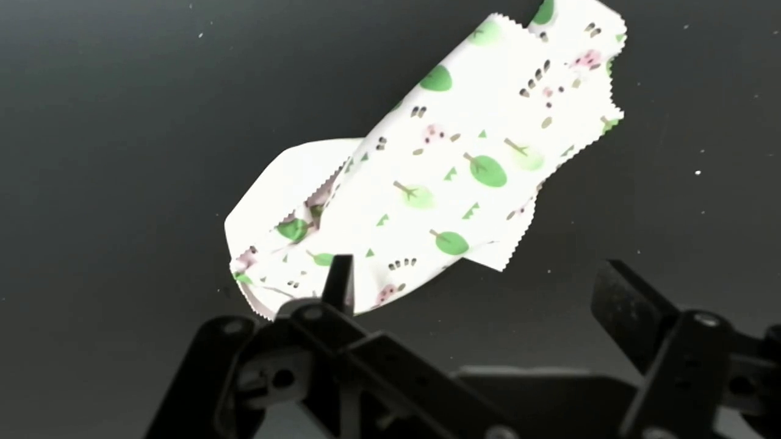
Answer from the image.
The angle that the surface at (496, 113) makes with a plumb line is 74 degrees.
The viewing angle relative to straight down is 25 degrees.
